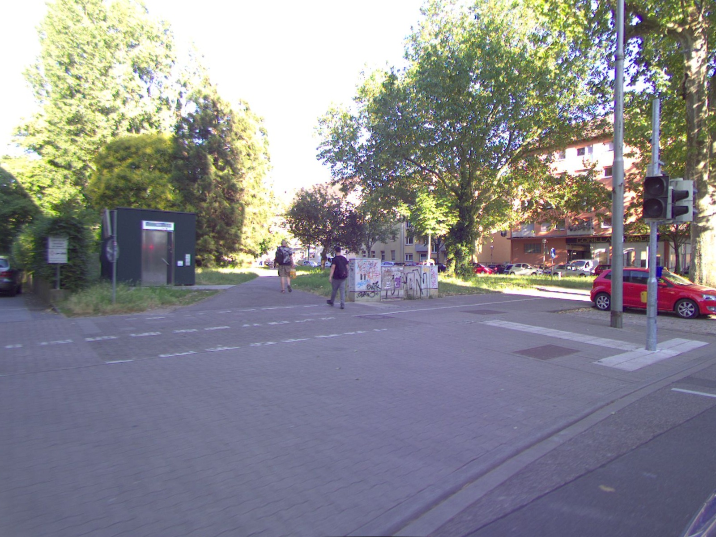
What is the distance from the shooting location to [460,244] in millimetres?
38309

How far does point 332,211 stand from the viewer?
44.7 metres

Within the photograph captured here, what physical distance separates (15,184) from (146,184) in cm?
4428

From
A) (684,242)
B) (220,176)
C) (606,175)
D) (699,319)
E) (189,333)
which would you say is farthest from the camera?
(606,175)

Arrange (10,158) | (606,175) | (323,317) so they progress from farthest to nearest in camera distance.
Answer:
(10,158)
(606,175)
(323,317)

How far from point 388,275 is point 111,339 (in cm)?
957

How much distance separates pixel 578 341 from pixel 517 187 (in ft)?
116

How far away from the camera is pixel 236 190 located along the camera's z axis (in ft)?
116

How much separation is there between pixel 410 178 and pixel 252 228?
18873 millimetres

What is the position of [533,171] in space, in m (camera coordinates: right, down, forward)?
(14.40, -7.68, 35.68)

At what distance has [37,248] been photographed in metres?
13.4

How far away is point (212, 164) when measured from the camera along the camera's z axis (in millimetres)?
33860

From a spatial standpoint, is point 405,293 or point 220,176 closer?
point 405,293

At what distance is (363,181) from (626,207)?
102 feet

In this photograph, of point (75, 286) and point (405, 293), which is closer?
point (75, 286)

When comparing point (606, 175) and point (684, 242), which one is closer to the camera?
point (684, 242)

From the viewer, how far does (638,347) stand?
791cm

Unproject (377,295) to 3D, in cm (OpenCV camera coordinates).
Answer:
(70, 91, 1550)

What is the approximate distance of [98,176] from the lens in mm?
35473

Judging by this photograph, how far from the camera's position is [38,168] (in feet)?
197

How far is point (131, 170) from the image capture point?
35.3 metres

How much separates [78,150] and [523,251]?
52761mm

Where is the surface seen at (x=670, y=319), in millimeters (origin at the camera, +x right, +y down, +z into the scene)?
(8600, 1340, 11883)
